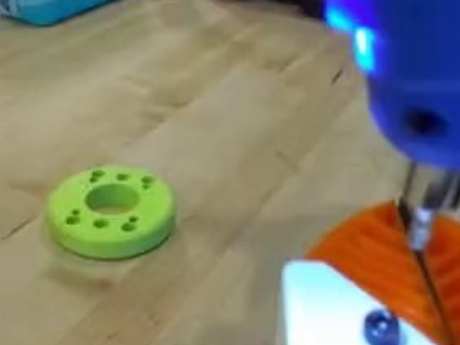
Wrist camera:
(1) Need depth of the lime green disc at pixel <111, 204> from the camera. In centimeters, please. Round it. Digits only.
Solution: 44
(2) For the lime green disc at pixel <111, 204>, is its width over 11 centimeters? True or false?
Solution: false
